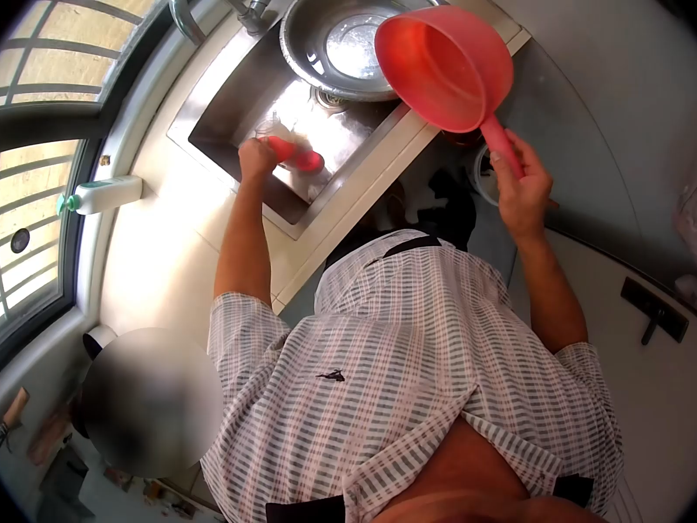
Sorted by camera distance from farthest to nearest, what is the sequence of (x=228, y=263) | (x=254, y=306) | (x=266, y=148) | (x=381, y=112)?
(x=381, y=112)
(x=266, y=148)
(x=228, y=263)
(x=254, y=306)

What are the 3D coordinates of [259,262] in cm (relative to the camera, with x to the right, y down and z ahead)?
(-14.1, 0.1, 41.3)

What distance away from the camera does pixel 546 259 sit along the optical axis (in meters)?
0.288

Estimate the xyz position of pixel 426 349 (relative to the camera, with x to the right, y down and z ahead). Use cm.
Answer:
(6.9, 7.9, 22.3)

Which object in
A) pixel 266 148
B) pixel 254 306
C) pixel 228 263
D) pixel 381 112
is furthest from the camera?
pixel 381 112

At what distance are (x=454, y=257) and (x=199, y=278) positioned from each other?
1.923ft

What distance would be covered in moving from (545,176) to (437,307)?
212 mm

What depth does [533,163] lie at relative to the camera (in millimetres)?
261

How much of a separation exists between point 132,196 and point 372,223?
0.984 metres

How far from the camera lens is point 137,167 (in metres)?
0.530

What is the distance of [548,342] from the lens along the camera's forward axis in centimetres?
30.6

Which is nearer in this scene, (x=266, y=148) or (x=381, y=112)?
(x=266, y=148)

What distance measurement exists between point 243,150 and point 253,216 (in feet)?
0.552

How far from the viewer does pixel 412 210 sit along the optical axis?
1309 mm

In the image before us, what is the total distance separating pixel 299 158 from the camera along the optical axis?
688 millimetres

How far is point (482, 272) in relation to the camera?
0.372 m

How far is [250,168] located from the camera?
1.544 feet

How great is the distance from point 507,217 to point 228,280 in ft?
1.281

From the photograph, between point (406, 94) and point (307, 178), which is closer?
point (406, 94)

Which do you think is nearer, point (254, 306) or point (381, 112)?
point (254, 306)

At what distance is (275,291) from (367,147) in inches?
15.30

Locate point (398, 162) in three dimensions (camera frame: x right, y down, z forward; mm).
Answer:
(101, -201, 510)

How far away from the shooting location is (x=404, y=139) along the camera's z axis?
495 mm
